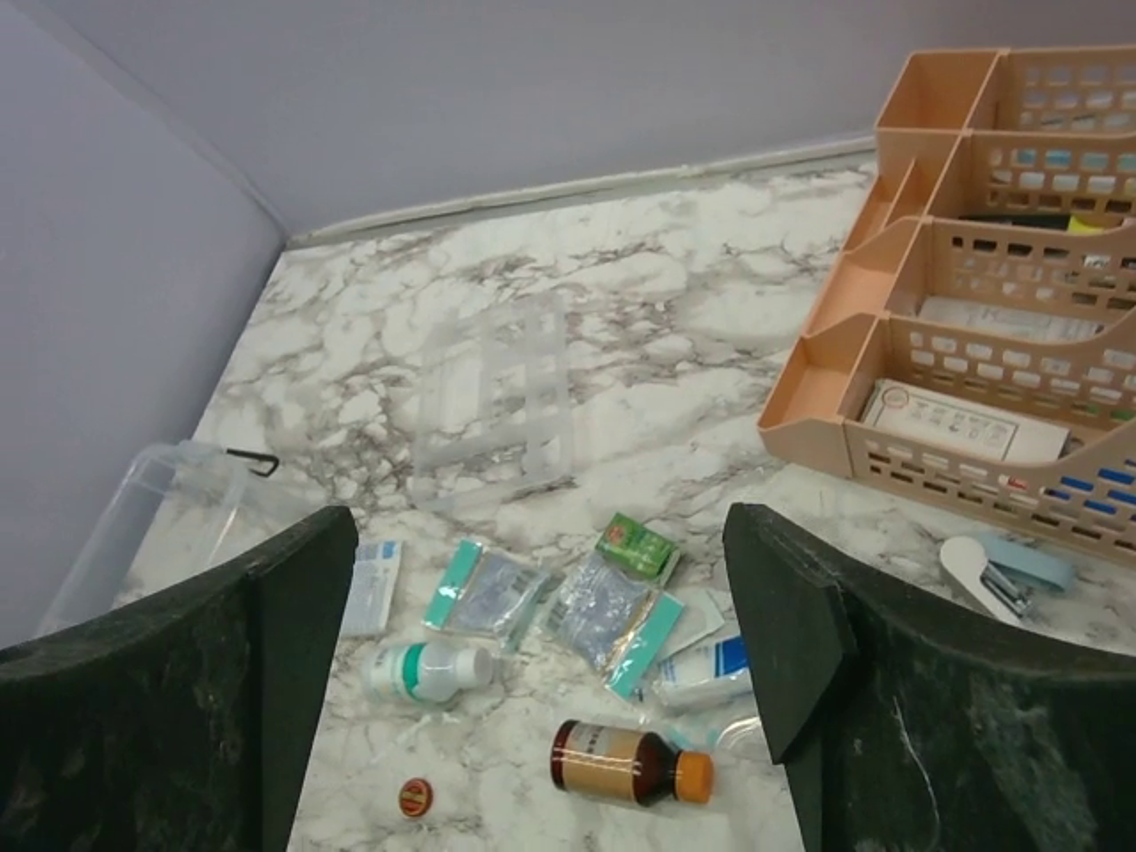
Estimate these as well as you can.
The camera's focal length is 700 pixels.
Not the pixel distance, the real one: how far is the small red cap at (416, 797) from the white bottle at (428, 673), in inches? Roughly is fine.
Best guess: 4 inches.
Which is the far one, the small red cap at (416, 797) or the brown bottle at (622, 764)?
The small red cap, I'd say.
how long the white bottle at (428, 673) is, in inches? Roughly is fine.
I'd put the white bottle at (428, 673) at 4 inches.
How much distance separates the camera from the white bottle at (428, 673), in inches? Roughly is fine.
Close to 20 inches.
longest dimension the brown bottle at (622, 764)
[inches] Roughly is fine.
It comes to about 4 inches.
